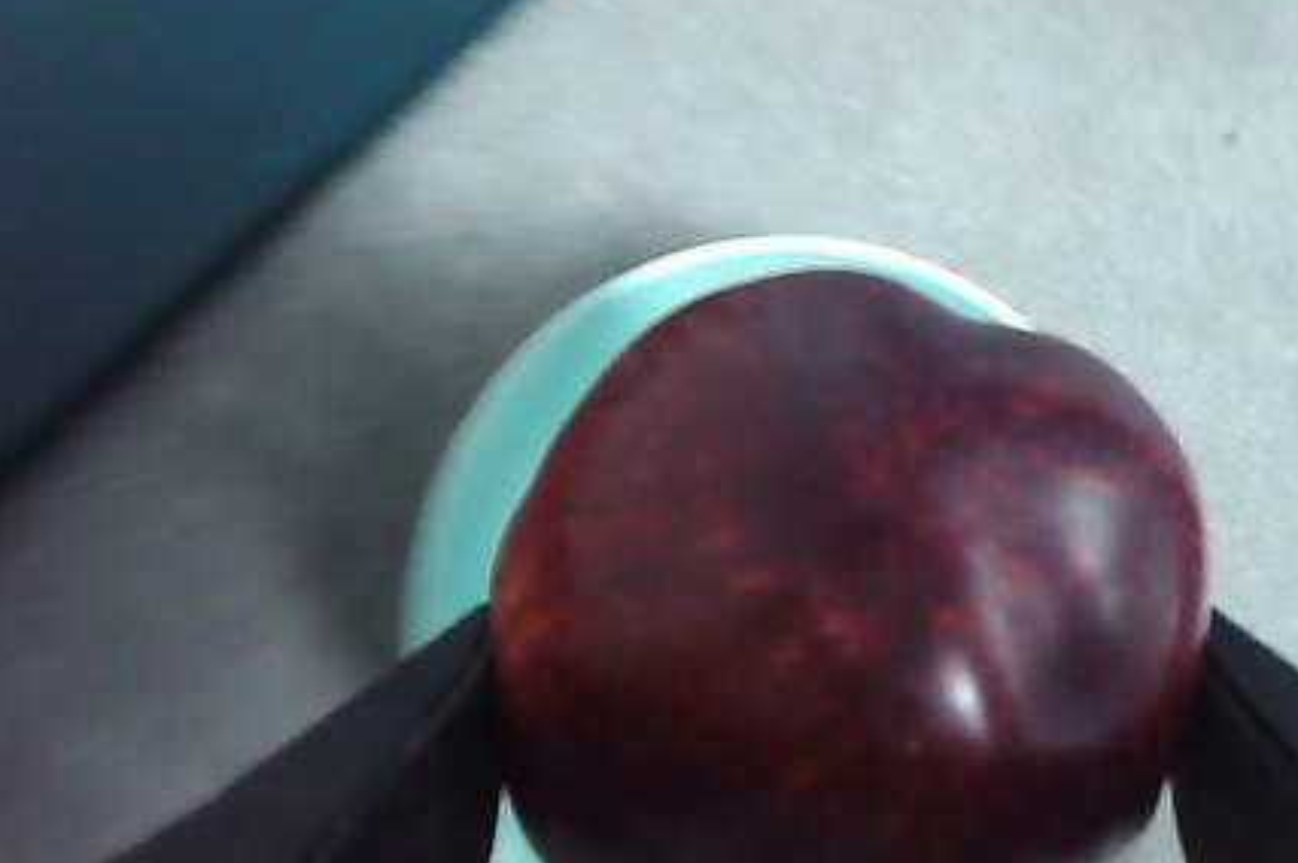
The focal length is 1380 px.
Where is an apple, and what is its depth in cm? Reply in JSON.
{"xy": [849, 578], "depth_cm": 9.6}
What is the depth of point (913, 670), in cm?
9.4
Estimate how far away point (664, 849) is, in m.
0.10
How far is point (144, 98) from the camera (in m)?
0.27
